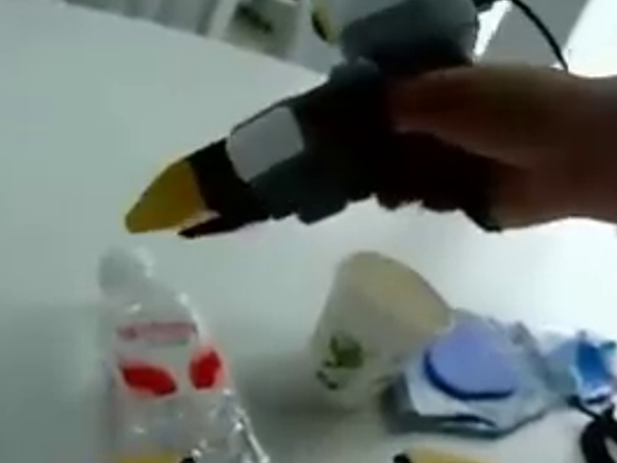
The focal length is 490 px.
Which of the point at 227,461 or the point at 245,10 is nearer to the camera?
the point at 227,461

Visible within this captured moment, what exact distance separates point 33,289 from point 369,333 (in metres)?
0.198

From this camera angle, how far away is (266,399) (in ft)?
0.913

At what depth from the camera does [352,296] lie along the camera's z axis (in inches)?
10.24

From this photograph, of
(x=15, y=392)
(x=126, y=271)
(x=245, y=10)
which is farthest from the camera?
(x=245, y=10)

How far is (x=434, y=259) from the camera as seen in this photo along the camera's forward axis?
0.544 metres

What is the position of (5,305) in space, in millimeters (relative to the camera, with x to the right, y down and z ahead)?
(-172, 41, 242)

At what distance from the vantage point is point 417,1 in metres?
0.187

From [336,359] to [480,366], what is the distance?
0.173 metres

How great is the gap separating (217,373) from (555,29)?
3216 mm

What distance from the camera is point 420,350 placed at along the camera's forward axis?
0.272 meters

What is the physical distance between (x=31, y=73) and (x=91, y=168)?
0.755ft

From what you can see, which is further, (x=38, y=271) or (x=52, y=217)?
(x=52, y=217)

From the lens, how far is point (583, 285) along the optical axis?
29.09 inches

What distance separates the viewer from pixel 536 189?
0.195m

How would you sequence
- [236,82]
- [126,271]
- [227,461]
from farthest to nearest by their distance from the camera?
[236,82] > [126,271] > [227,461]

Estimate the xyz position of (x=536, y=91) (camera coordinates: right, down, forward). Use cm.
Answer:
(8.8, -5.4, 17.2)

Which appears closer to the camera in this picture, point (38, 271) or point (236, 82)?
point (38, 271)

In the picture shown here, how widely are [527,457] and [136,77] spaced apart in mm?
636

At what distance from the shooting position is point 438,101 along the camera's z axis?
18.4 centimetres

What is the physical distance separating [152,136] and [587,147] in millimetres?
432

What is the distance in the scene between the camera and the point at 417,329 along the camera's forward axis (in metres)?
0.257

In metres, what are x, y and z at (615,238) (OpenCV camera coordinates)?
(0.920, 0.012, 1.274)
